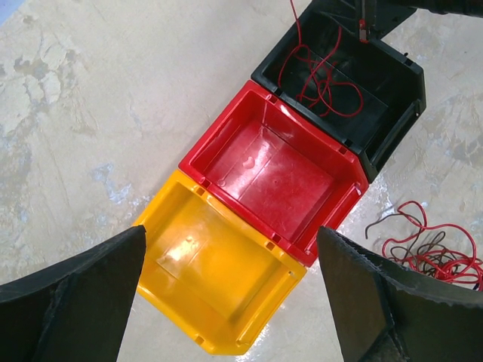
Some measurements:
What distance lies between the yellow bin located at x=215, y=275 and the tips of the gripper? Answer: 232 mm
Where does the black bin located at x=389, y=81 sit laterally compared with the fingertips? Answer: 180 mm to the right
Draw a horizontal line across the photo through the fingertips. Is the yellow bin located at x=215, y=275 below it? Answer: yes
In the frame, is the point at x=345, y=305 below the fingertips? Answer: yes
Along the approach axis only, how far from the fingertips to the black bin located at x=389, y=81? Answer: 239 mm
